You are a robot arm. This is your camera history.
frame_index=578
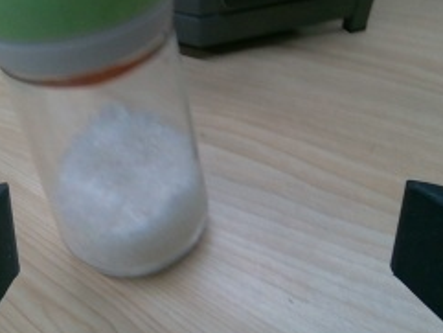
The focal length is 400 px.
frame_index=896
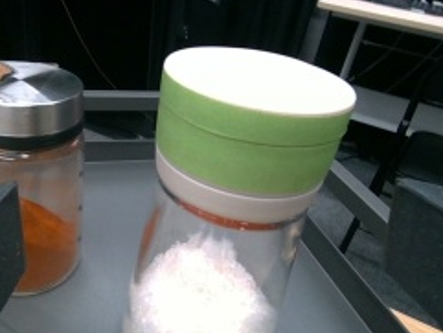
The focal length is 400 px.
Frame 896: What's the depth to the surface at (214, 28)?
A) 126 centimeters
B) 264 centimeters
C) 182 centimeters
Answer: C)
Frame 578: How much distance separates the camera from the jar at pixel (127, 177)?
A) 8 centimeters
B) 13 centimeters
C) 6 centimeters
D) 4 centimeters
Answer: B)
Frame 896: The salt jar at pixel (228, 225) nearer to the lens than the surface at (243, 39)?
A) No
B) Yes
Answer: B)
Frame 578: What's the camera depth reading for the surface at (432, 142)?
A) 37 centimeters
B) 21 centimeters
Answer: B)
